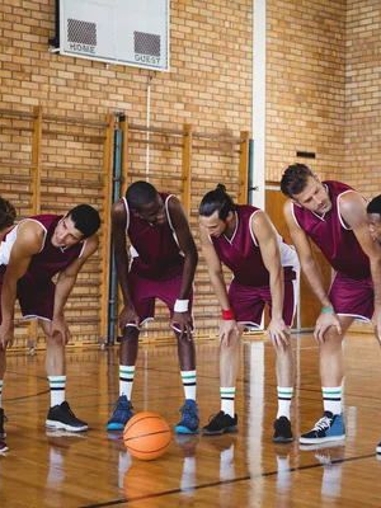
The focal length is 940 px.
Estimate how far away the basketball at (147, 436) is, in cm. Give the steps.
Edge pixels: (122, 435), (171, 435)
Physical size ≈ 24.0 cm
Size in the image = 171 - 122 = 49 px
Distance = focal length × physical size / size in the image = 940 × 24.0 / 49 = 460.4 cm
